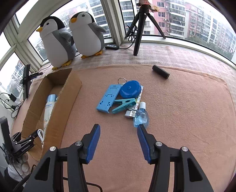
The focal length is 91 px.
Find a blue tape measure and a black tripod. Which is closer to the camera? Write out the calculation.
Blue tape measure: pixel (130, 90), depth ≈ 19.5 cm
Black tripod: pixel (140, 29), depth ≈ 22.0 cm
Compare the depths: 19.5 < 22.0
Answer: blue tape measure
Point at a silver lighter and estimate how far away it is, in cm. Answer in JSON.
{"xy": [130, 113], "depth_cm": 18.2}
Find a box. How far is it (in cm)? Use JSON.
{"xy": [62, 106], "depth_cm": 18.7}
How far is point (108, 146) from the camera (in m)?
0.17
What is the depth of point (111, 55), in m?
0.32
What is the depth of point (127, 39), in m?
0.34
